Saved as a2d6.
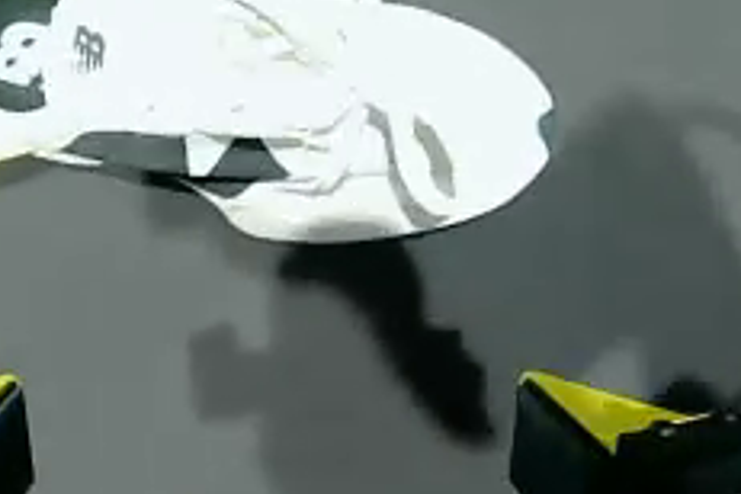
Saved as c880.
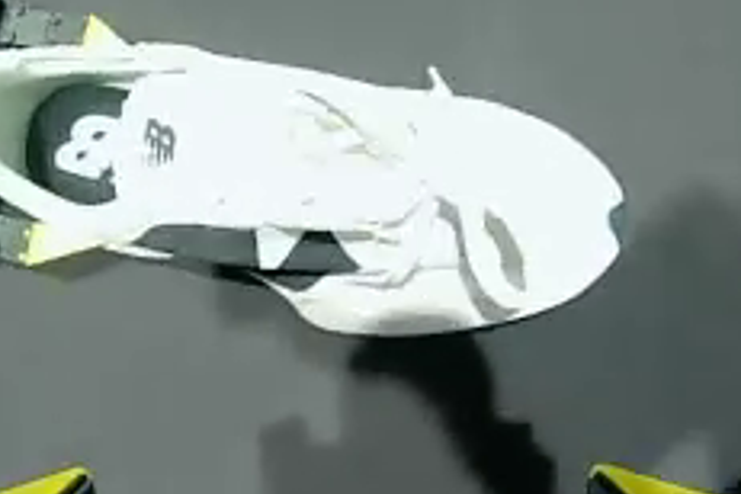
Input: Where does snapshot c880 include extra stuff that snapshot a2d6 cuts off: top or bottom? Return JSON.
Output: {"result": "top"}
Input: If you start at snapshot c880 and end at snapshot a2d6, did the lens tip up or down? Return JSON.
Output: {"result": "down"}
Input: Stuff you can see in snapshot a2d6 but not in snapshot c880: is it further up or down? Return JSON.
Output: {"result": "down"}
